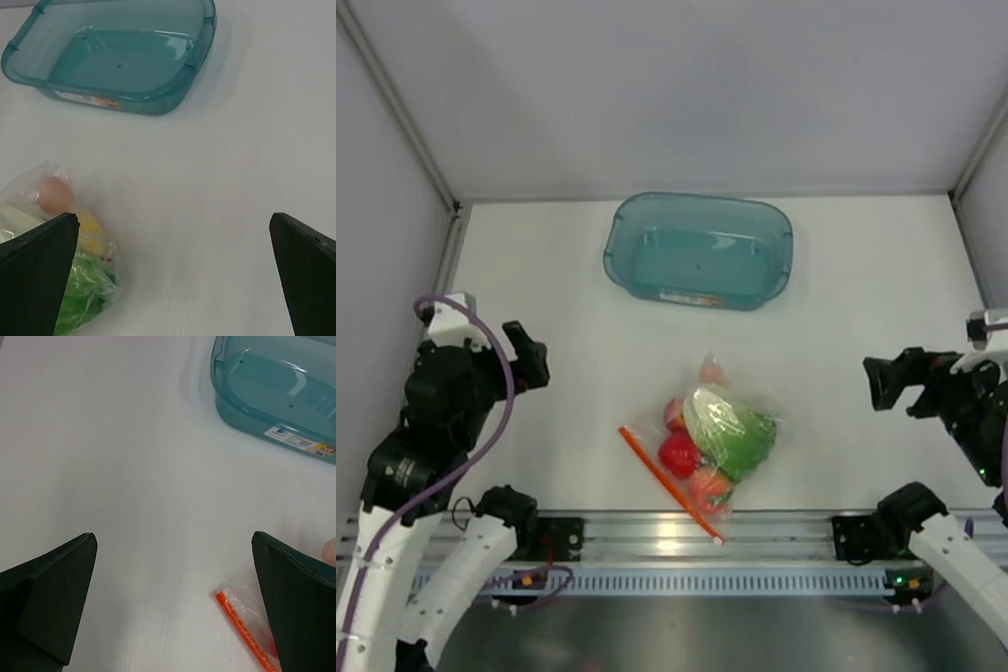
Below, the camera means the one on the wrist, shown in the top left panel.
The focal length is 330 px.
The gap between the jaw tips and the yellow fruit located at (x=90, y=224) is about 0.299 m.
